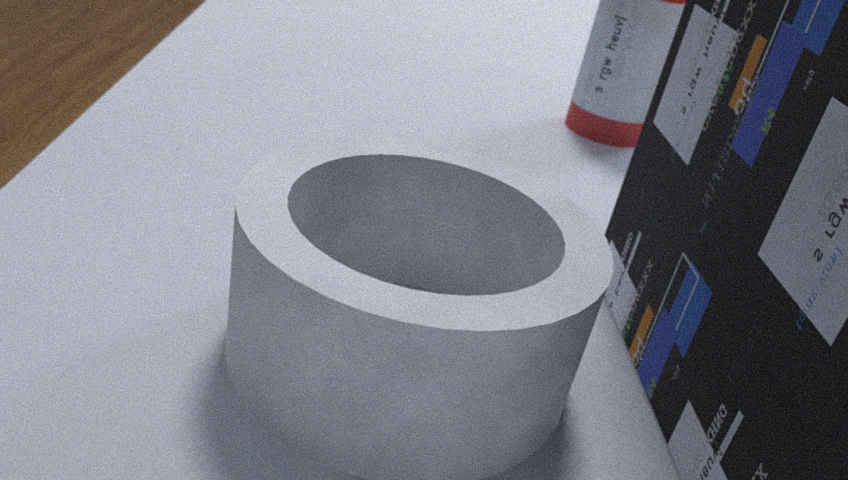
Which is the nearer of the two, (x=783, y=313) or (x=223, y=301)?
(x=783, y=313)

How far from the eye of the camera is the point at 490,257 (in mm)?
244

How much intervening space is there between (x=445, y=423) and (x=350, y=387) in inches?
0.94

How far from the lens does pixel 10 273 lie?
0.742ft

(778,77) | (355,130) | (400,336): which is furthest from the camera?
(355,130)

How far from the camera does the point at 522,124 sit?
1.394 feet

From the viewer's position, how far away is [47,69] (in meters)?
2.509

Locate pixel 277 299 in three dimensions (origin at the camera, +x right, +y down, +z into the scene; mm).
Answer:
(-34, 14, 172)

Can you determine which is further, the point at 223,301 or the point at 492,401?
the point at 223,301

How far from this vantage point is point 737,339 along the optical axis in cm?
18.5

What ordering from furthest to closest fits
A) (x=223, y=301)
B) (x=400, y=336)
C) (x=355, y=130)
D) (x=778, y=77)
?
(x=355, y=130), (x=223, y=301), (x=778, y=77), (x=400, y=336)

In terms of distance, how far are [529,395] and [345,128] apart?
22.2 cm

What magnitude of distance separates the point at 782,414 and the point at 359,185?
134mm

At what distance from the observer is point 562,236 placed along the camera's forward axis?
209mm

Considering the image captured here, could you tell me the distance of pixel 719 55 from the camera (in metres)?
0.216

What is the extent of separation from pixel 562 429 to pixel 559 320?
0.054 metres

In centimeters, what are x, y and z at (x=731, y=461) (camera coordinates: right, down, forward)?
(7.3, 5.3, 18.0)

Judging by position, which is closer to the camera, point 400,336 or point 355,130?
point 400,336

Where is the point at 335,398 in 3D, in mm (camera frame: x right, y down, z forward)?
(-20, 37, 174)

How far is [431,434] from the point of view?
17.6 centimetres

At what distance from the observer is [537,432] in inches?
7.68

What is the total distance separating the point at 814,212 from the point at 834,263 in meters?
0.014
